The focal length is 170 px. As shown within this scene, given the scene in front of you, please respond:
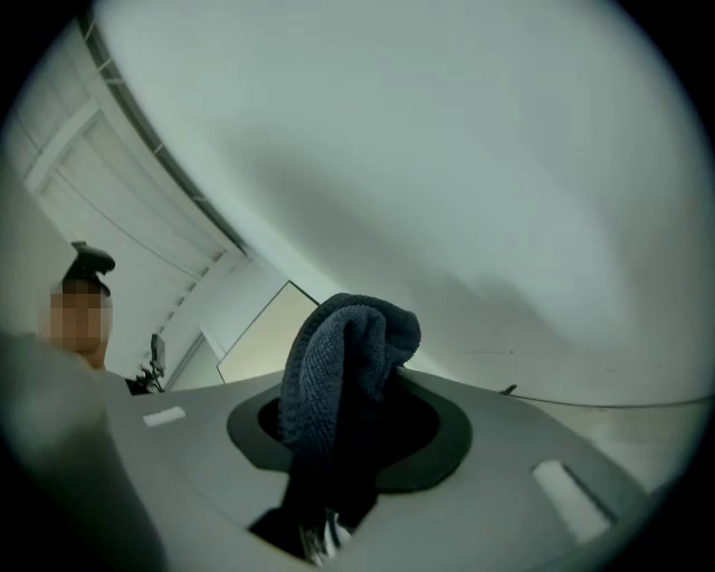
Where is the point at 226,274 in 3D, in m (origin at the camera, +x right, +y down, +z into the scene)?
(-1.628, -0.086, 1.821)

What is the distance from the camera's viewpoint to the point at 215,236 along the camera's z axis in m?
1.443

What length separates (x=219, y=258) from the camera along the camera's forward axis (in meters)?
1.843

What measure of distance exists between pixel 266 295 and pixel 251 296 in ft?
0.657

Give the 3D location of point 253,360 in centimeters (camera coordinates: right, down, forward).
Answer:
(-73.1, 56.8, 103.2)

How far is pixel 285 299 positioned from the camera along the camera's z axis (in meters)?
1.210

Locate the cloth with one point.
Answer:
[340, 364]

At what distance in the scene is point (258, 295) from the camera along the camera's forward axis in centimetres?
165.9

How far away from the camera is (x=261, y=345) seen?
3.522 ft

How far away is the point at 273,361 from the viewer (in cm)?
100.5

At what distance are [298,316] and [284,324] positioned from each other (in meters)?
0.124

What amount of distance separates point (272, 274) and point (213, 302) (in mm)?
877

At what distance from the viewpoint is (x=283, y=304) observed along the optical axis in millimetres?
1194

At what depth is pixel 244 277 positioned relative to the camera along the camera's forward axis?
179.5cm

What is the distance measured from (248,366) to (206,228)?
4.514 feet
